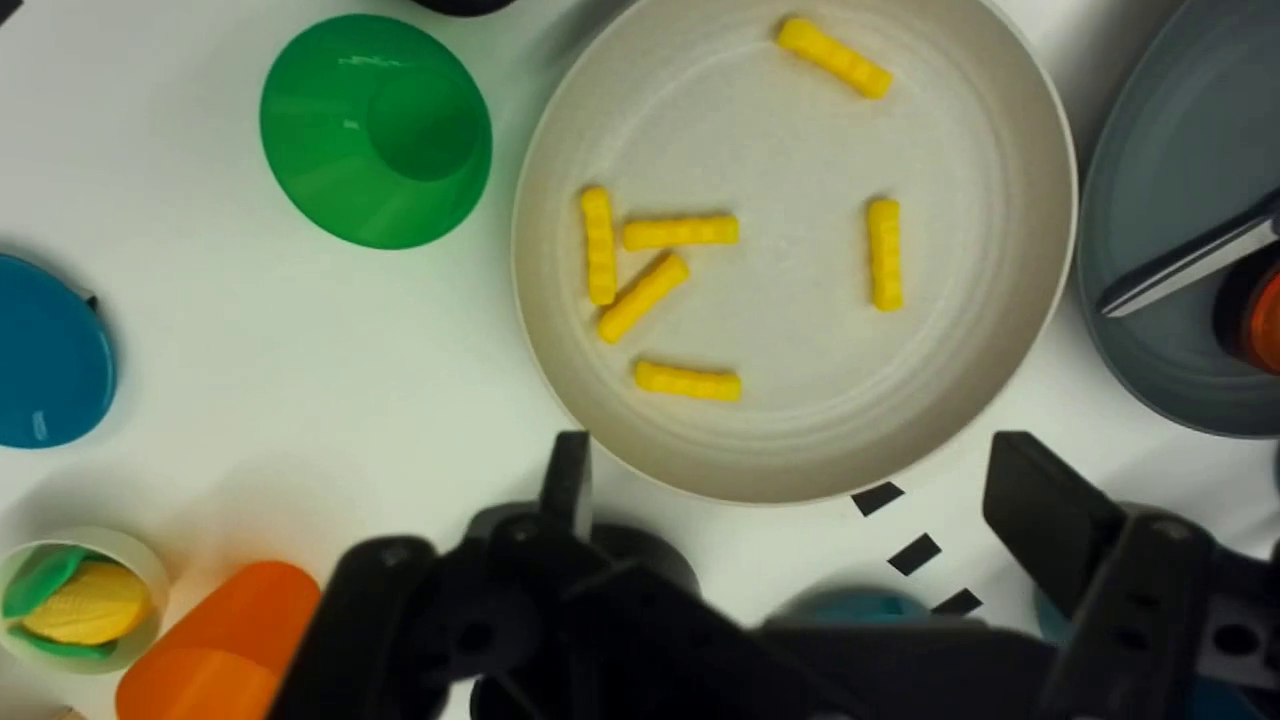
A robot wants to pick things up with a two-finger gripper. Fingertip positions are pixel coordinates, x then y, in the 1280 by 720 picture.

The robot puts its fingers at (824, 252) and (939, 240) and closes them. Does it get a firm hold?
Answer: Yes

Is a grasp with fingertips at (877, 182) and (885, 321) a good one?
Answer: Yes

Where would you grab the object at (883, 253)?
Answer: [[847, 258], [916, 249]]

